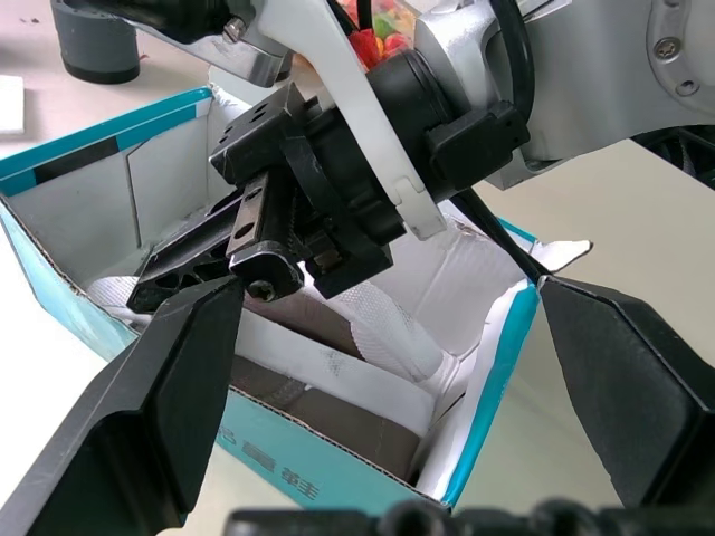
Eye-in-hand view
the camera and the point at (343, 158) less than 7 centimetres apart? no
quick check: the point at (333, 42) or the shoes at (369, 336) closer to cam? point at (333, 42)
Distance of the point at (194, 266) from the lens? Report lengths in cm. 13.9
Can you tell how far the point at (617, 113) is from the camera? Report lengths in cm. 12.2
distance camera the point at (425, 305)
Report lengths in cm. 25.3
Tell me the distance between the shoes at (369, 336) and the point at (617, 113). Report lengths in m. 0.148
